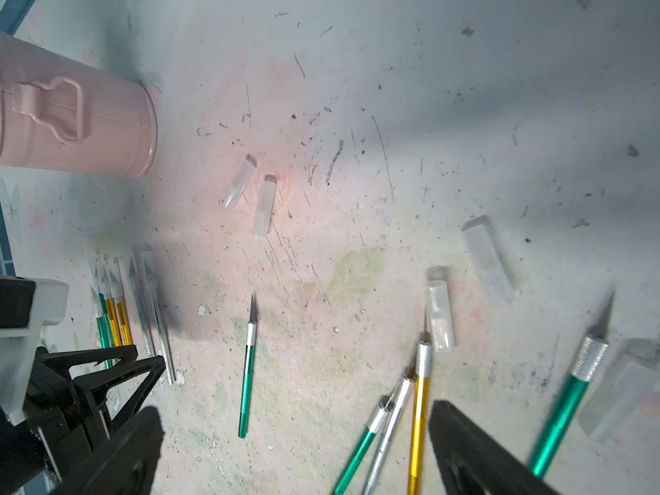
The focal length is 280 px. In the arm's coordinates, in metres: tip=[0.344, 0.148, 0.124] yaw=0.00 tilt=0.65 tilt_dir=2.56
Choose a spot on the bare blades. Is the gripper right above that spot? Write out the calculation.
Bare blades: pixel (425, 328)
Going straight down, the gripper lands at: (380, 317)
Gap right in the picture: about 0.028 m
Gap up in the picture: about -0.002 m
Picture right, in the arm's axes = (cos(yaw), sin(yaw)) = (cos(0.00), sin(0.00)) = (1.000, 0.000)
Picture up, in the arm's axes = (-sin(yaw), cos(yaw)) = (0.000, 1.000)
Move = gap right * picture right + gap up * picture up = 0.028 * (1.000, 0.000) + (-0.002) * (0.000, 1.000) = (0.028, -0.002) m
New position = tip + move = (0.344, 0.148) + (0.028, -0.002) = (0.372, 0.146) m
Distance to move = sqrt(0.028^2 + (-0.002)^2) = 0.028 m
Lined up (within 0.02 m)? 0.028 >= 0.02, so no
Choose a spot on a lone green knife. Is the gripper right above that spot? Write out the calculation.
Lone green knife: pixel (247, 376)
Going straight down, the gripper lands at: (380, 317)
Gap right in the picture: about -0.116 m
Gap up in the picture: about -0.073 m
Picture right, in the arm's axes = (cos(yaw), sin(yaw)) = (cos(0.00), sin(0.00)) = (1.000, 0.000)
Picture up, in the arm's axes = (-sin(yaw), cos(yaw)) = (0.000, 1.000)
Move = gap right * picture right + gap up * picture up = -0.116 * (1.000, 0.000) + (-0.073) * (0.000, 1.000) = (-0.116, -0.073) m
New position = tip + move = (0.344, 0.148) + (-0.116, -0.073) = (0.228, 0.075) m
Distance to move = sqrt((-0.116)^2 + (-0.073)^2) = 0.137 m
Lined up (within 0.02 m)? 0.137 >= 0.02, so no
